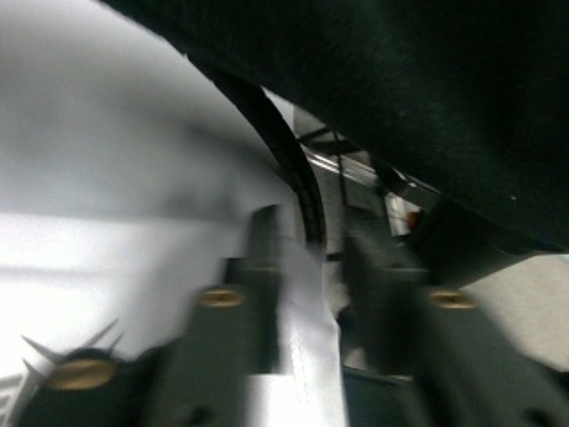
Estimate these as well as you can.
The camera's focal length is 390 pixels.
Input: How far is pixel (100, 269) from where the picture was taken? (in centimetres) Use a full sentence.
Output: From the viewpoint of this photo, pixel (100, 269) is 10.4 cm away.
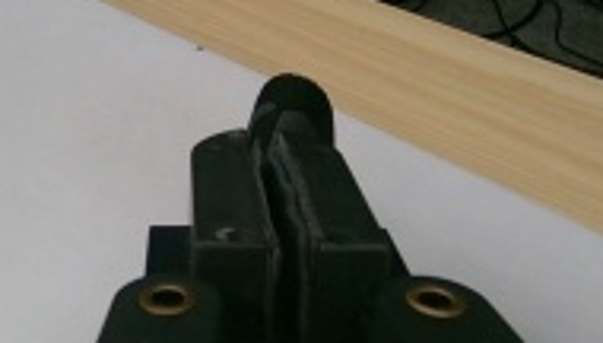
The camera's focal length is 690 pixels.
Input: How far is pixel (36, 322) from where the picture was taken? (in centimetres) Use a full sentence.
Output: From the viewpoint of this photo, pixel (36, 322) is 23.4 cm away.
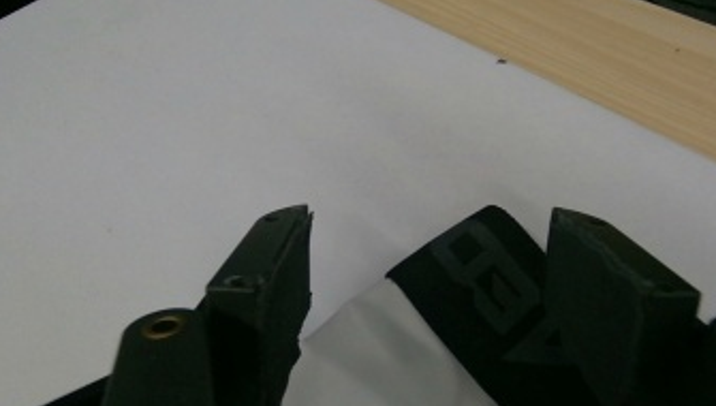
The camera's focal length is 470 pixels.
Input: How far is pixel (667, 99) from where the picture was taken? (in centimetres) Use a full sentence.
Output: From the viewpoint of this photo, pixel (667, 99) is 18.1 cm away.
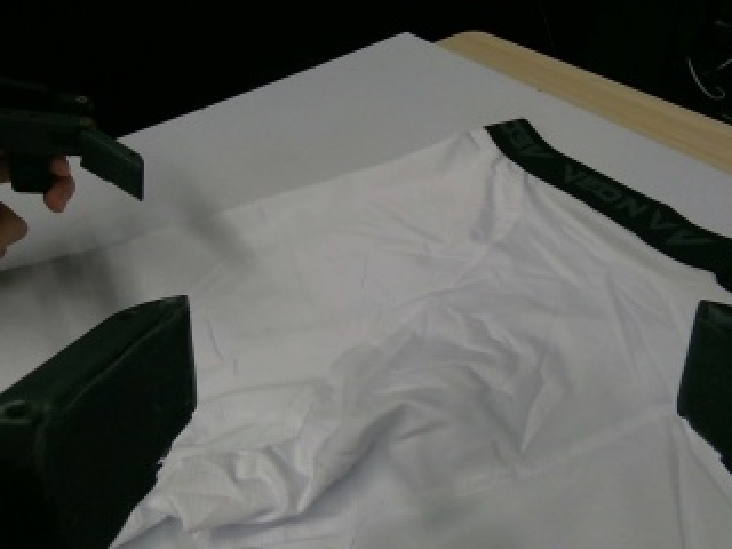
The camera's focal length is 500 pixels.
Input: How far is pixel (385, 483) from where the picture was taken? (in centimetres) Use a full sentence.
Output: From the viewpoint of this photo, pixel (385, 483) is 21.2 cm away.
